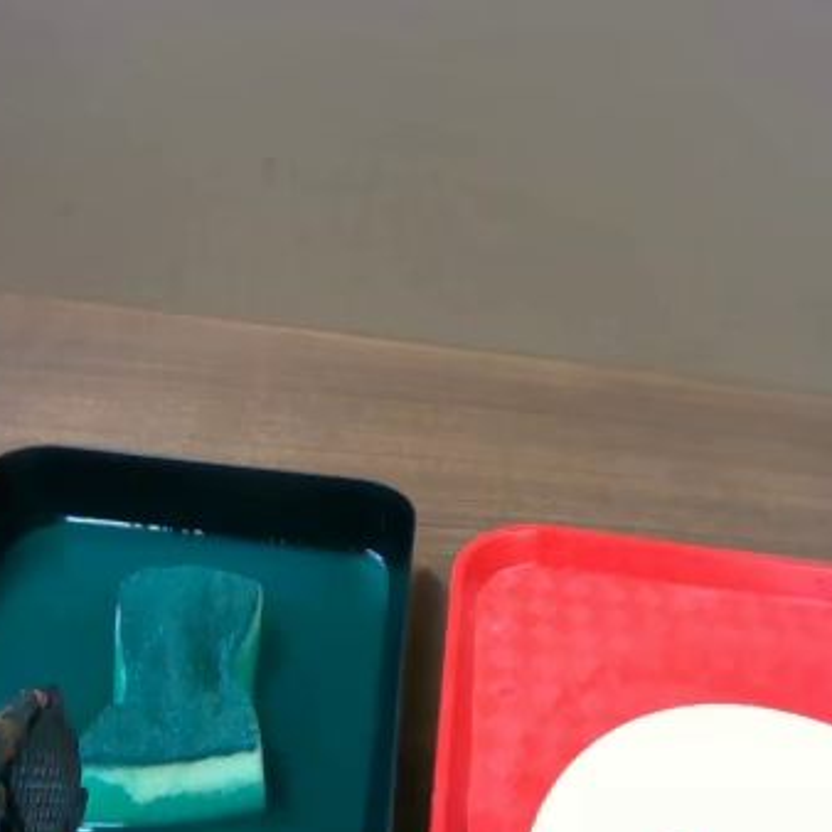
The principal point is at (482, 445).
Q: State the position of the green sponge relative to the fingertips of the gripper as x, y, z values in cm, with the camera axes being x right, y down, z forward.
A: -9.4, 5.9, 14.8
